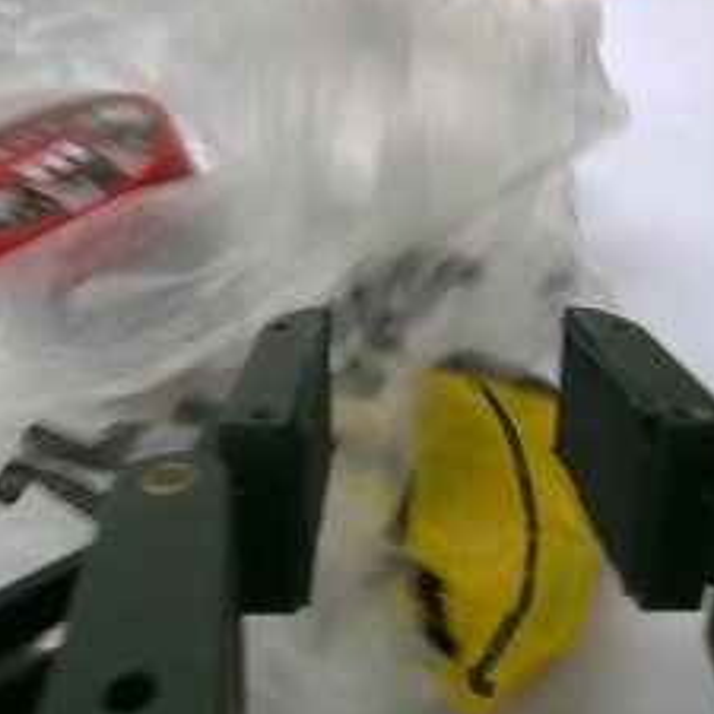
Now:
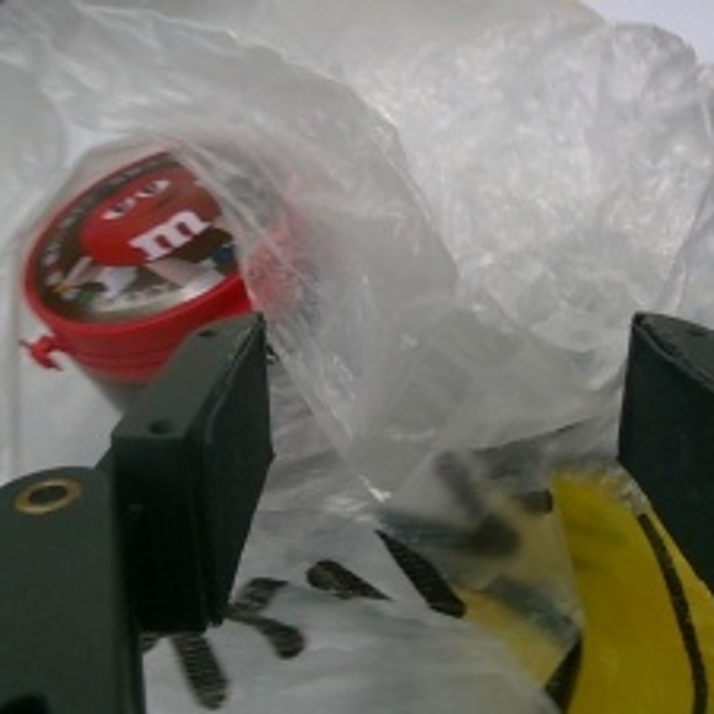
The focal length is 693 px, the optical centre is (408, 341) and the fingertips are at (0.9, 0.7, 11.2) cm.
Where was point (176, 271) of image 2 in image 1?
[60, 191]
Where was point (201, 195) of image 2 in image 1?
[91, 130]
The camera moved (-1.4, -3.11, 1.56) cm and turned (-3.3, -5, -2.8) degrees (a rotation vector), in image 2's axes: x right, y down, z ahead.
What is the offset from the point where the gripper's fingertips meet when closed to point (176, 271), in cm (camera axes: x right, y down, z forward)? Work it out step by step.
In image 1: (60, 191)
Lens distortion: small
Without the rotation = (60, 191) rotated by (3.3, 5, 2.8) degrees = (137, 140)
Disparity in y = 140 - 271 = -131 px
Pixels from centre = 140 - 341 = -201 px
Depth = (focal length * move down - pixels from centre * move ahead) / disparity = (693 * (-3.11) - (-201) * 1.56) / (-131) = (-2155.23 - (-313.56)) / (-131) = -1841.67 / (-131) = 14.1 cm
Right of the camera = (x - centre x) * depth / focal length = (176 - 408) * 14.1 / 693 = -4.7 cm
Down from the camera = (y - centre y) * depth / focal length = (271 - 341) * 14.1 / 693 = -1.4 cm
Offset = (right, down, depth) - fingertips = (-4.7, -1.4, 14.1) - (0.9, 0.7, 11.2) = (-5.6, -2.1, 2.9) cm
Would closing now pinch that exact spot? no
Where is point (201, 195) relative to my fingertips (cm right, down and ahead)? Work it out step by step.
In image 1: (91, 130)
Lens distortion: small
Without the rotation = (91, 130) rotated by (3.3, 5, 2.8) degrees = (167, 80)
Disparity in y = 80 - 195 = -115 px
Pixels from centre = 80 - 341 = -261 px
Depth = (focal length * move down - pixels from centre * move ahead) / disparity = (693 * (-3.11) - (-261) * 1.56) / (-115) = (-2155.23 - (-407.16)) / (-115) = -1748.07 / (-115) = 15.2 cm
Right of the camera = (x - centre x) * depth / focal length = (201 - 408) * 15.2 / 693 = -4.5 cm
Down from the camera = (y - centre y) * depth / focal length = (195 - 341) * 15.2 / 693 = -3.2 cm
Offset = (right, down, depth) - fingertips = (-4.5, -3.2, 15.2) - (0.9, 0.7, 11.2) = (-5.4, -3.9, 4.0) cm
Would closing now pinch that exact spot? no
